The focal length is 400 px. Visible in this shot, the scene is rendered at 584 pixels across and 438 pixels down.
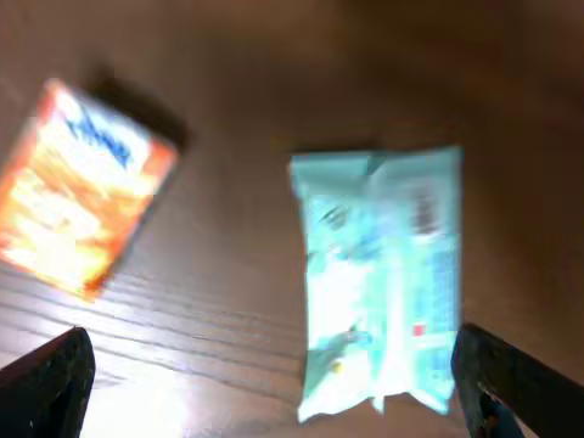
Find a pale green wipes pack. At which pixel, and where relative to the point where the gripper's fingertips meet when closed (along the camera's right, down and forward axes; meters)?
(380, 274), offset (0.045, -0.010, 0.083)

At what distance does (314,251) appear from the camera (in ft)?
0.610

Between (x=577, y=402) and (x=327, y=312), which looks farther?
(x=327, y=312)

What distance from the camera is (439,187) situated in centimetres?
19.2

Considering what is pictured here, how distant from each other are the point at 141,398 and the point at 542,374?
175 mm

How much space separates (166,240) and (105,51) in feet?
0.281

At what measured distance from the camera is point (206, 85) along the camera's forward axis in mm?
174

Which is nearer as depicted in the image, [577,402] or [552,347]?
[577,402]

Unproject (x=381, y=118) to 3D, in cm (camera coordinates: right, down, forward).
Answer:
(4.3, -4.9, 19.4)

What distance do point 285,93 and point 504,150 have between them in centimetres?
11.9

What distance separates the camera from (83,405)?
0.084 meters

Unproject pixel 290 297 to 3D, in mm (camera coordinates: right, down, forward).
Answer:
(-1, 39, 197)

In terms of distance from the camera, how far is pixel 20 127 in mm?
159

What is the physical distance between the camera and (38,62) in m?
0.157

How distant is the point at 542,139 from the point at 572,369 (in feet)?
0.452

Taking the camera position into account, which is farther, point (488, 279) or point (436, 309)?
point (488, 279)

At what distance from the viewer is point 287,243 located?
7.59 inches

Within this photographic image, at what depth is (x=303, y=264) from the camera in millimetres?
196
